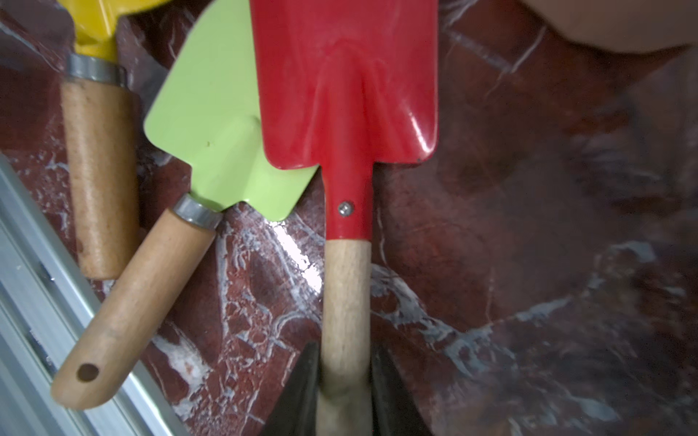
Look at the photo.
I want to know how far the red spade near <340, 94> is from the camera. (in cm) The red spade near <340, 94> sits about 9.2 cm away.
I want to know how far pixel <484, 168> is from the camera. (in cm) Pixel <484, 168> sits about 10.3 cm away.
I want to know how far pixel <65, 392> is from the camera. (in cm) Pixel <65, 392> sits about 9.5 cm away.
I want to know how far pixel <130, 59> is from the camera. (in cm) Pixel <130, 59> sits about 12.4 cm away.
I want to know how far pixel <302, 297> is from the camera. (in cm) Pixel <302, 297> sits about 11.8 cm away.
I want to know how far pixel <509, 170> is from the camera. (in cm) Pixel <509, 170> sits about 10.2 cm away.
